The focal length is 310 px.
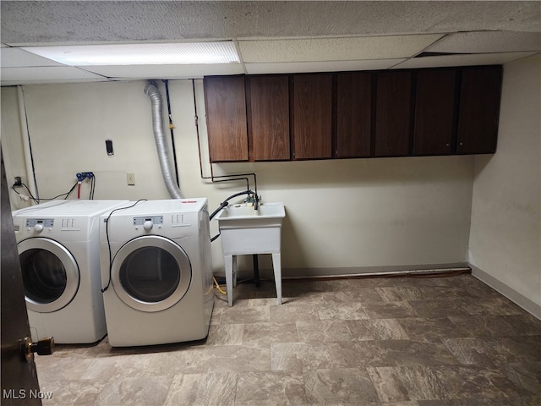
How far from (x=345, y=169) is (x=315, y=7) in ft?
6.28

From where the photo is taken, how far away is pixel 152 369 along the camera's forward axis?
2006 mm

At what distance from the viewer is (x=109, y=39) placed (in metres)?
1.58

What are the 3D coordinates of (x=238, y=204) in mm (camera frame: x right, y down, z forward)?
(-317, 13, 3059)

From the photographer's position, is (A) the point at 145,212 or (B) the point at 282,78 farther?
(B) the point at 282,78

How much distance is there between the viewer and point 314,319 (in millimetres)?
2479

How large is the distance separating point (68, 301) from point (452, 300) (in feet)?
10.1

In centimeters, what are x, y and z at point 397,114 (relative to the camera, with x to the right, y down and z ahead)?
(113, -79, 273)

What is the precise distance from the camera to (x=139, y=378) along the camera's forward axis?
1924mm

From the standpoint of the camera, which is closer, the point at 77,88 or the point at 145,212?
the point at 145,212

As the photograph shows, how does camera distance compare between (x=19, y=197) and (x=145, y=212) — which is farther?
(x=19, y=197)

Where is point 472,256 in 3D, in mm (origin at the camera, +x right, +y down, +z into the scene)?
(2106, 561, 3197)

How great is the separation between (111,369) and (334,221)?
2.24 m

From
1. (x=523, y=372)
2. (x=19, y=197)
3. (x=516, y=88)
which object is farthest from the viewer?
(x=19, y=197)

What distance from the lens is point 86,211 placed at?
2.21m

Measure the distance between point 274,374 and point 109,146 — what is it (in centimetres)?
248

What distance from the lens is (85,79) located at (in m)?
2.68

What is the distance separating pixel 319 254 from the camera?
10.5ft

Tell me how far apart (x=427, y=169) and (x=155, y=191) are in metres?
2.72

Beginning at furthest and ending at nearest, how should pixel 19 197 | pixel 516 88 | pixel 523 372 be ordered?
pixel 19 197 → pixel 516 88 → pixel 523 372

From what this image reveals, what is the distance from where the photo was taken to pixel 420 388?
176 centimetres

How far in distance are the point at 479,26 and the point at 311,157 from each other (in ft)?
4.88

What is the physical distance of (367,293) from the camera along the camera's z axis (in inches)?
114
